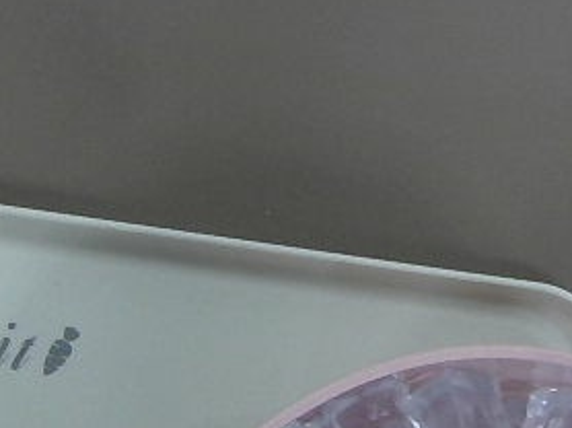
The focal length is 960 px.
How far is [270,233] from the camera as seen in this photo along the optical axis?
1.154ft

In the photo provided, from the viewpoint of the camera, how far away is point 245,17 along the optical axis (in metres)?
0.356

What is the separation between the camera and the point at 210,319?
13.65 inches

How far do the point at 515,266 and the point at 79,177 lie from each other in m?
0.163

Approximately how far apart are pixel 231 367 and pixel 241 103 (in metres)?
0.094

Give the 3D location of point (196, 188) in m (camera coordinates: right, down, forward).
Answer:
(-0.032, -0.010, 0.351)

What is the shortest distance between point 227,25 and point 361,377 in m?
0.160

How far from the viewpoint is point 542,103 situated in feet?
1.185

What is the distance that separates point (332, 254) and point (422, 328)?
0.043 metres

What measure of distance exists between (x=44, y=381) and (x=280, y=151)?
0.113m

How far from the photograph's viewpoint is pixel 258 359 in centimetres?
34.7

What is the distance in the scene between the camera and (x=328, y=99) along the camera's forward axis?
0.356 m

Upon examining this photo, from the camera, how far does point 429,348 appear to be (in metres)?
0.353

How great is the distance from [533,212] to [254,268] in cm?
10.7

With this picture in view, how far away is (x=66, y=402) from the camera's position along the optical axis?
34.2 centimetres

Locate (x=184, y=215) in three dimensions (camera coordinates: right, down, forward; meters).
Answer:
(-0.036, 0.000, 0.350)

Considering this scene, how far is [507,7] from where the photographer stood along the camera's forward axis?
0.362m

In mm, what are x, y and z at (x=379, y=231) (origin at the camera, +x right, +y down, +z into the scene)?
(35, 6, 355)
